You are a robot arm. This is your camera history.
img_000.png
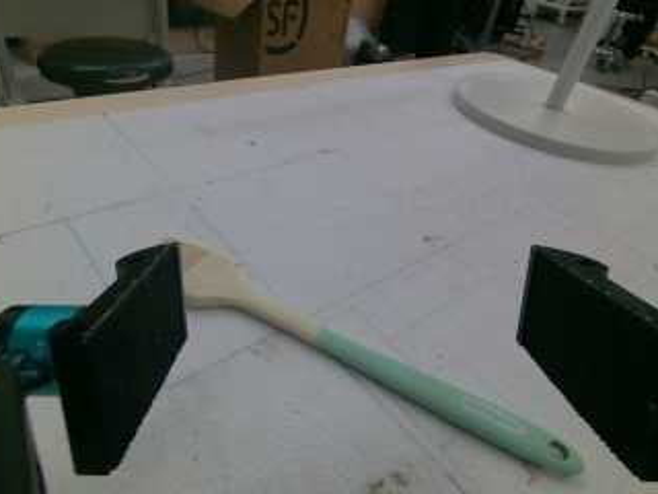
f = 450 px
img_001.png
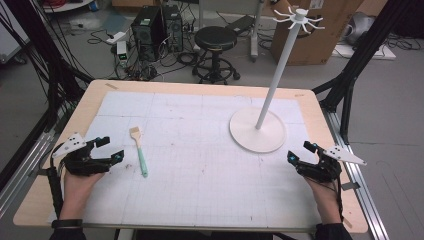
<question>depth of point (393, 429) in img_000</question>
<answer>6.6in.</answer>
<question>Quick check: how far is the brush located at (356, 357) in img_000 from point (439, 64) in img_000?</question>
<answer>21.7in.</answer>
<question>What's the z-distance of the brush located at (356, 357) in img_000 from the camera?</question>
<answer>7.3in.</answer>
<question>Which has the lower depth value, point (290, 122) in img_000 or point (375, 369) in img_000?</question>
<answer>Point (375, 369) in img_000.</answer>
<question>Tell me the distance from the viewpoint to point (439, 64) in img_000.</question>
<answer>24.7in.</answer>
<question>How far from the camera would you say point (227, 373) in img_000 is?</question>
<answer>6.9in.</answer>
